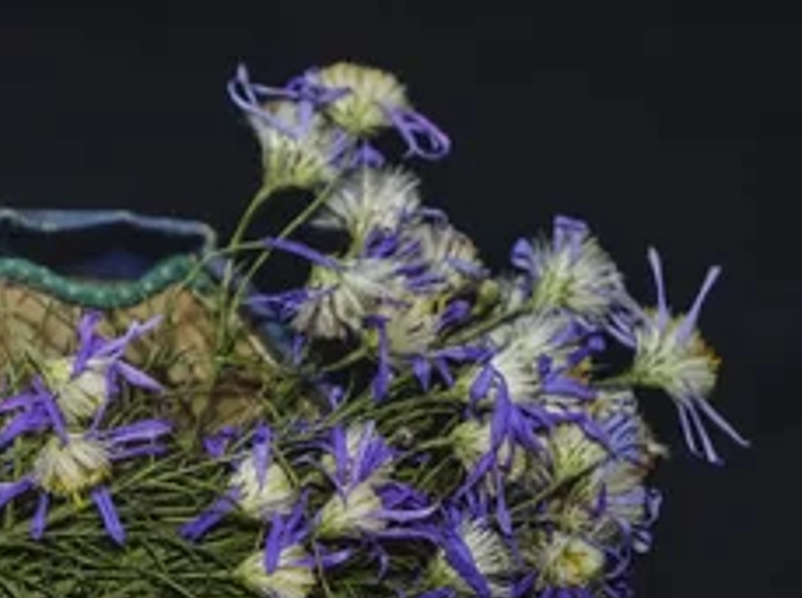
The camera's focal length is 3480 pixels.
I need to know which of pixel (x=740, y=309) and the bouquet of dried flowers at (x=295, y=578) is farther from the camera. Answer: Of pixel (x=740, y=309) and the bouquet of dried flowers at (x=295, y=578), the more distant from the viewpoint is pixel (x=740, y=309).
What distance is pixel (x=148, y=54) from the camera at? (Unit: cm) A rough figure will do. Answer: The distance from the camera to pixel (x=148, y=54) is 83 centimetres.
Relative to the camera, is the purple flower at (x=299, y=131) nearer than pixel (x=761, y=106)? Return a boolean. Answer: True
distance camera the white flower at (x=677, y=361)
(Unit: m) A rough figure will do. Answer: The white flower at (x=677, y=361) is at a depth of 0.61 metres.
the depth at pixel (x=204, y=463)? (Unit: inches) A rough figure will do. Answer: Looking through the camera, pixel (x=204, y=463) is about 23 inches away.
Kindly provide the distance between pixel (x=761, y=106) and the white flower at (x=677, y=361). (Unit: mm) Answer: The vector from pixel (x=761, y=106) to the white flower at (x=677, y=361) has a length of 276 millimetres.
